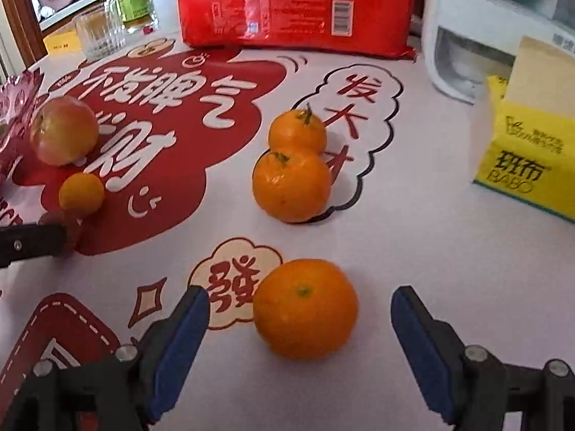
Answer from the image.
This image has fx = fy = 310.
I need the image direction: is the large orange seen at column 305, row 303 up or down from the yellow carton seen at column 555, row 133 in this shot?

down

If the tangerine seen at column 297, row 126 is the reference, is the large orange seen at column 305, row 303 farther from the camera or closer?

closer

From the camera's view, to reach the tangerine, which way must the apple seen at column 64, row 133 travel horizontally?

right

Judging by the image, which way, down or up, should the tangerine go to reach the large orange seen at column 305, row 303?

down

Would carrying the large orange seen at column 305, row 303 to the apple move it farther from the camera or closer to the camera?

farther

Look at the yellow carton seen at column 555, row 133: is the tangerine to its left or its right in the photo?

left

